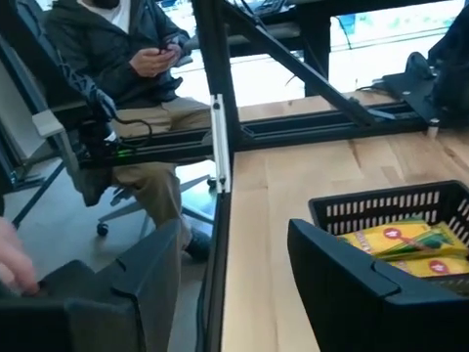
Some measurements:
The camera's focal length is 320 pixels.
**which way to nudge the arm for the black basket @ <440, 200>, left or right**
Right.

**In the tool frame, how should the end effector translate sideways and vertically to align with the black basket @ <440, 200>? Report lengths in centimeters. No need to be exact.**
23 centimeters to the right / 8 centimeters down.

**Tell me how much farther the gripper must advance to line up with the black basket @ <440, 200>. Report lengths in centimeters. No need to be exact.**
20 centimeters.

